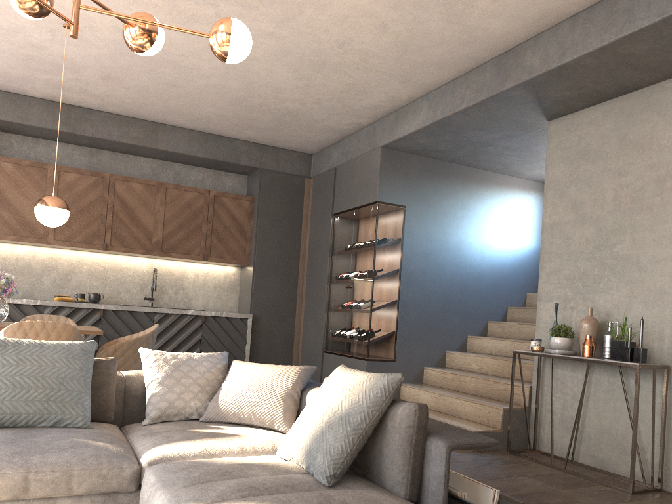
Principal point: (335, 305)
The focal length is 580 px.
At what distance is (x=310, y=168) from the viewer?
24.4 feet

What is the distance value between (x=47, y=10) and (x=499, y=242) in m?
5.11

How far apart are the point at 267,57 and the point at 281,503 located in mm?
3947

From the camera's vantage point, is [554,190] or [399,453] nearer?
[399,453]

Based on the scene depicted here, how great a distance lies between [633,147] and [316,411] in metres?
3.27

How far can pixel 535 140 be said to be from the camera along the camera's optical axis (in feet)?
17.8

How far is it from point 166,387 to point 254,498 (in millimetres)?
1365

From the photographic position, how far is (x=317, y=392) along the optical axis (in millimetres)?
2491

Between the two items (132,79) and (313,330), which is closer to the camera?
(132,79)

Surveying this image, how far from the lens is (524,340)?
581 centimetres

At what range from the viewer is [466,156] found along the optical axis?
606cm

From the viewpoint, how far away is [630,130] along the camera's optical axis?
13.7 ft

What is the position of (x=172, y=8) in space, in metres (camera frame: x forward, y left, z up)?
(4.04, 1.14, 2.07)

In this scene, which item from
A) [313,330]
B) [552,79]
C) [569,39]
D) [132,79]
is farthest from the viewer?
[313,330]

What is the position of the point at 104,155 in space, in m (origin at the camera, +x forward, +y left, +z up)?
(6.79, 2.71, 1.76)

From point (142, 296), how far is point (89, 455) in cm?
488

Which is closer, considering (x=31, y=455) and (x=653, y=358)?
(x=31, y=455)

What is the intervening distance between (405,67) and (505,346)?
2882mm

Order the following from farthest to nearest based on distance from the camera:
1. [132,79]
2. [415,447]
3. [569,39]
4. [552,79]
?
[132,79]
[552,79]
[569,39]
[415,447]

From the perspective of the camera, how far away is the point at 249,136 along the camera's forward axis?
271 inches

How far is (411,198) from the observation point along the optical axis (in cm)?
609

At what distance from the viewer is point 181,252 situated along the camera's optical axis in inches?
270

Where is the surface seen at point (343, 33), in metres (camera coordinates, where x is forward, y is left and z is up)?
(4.24, -0.06, 1.99)
